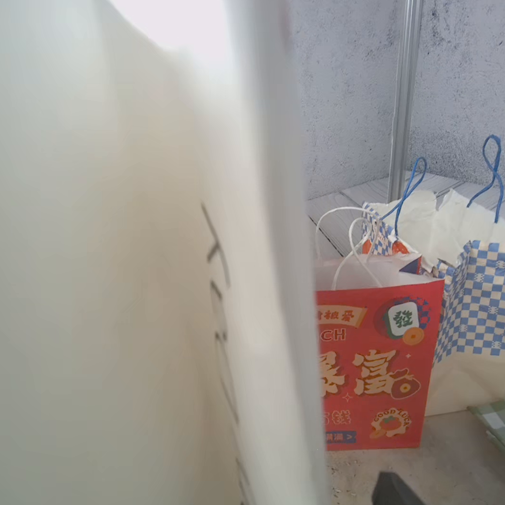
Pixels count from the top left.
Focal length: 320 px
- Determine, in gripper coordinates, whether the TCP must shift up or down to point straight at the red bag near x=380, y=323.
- down
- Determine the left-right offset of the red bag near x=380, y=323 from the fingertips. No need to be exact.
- right 6 inches
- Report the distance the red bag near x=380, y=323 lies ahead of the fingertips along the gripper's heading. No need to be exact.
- roughly 11 inches
